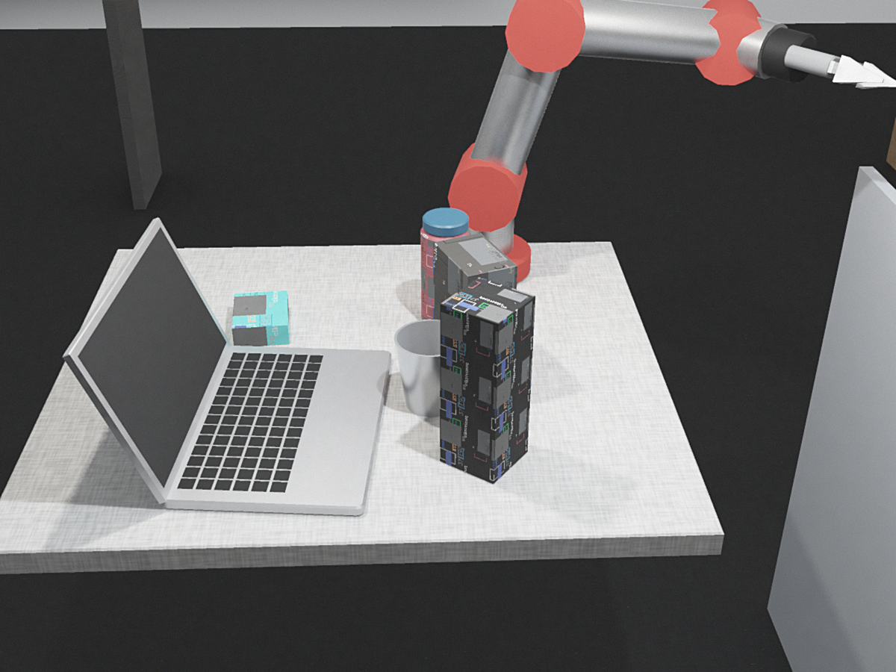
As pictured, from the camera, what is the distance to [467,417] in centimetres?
113.7

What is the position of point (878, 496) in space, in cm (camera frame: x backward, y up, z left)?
(-157.8, -22.9, -61.3)

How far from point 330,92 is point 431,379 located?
358.8 cm

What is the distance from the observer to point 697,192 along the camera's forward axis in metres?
3.744

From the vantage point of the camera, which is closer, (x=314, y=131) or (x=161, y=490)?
(x=161, y=490)

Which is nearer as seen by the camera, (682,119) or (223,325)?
(223,325)

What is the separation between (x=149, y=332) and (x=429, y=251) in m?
0.364

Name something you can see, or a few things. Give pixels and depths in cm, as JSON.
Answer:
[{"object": "cup", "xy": [420, 366], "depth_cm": 121.6}]

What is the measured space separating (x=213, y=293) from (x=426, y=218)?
33.8cm

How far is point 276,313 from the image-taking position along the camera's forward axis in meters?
1.404

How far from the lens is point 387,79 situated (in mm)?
4767

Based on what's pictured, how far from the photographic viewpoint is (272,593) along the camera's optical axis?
6.903 feet

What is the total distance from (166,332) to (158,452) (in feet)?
0.503

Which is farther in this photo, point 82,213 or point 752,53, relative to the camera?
point 82,213

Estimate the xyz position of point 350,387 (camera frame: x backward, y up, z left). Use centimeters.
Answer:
(-129.2, -6.0, 11.4)

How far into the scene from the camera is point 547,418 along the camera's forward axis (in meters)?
1.261

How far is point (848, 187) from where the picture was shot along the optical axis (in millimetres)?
3789

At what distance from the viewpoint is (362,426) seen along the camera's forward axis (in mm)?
1225
